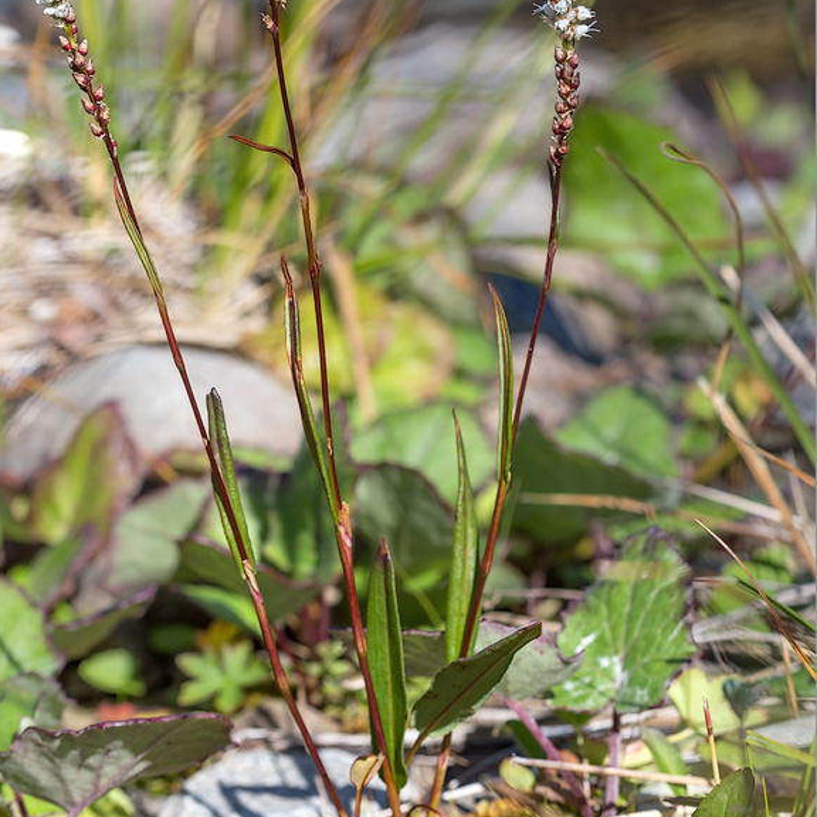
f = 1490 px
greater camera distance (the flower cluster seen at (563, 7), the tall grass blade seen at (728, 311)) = tall grass blade
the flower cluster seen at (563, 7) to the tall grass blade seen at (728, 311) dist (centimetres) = 11.4
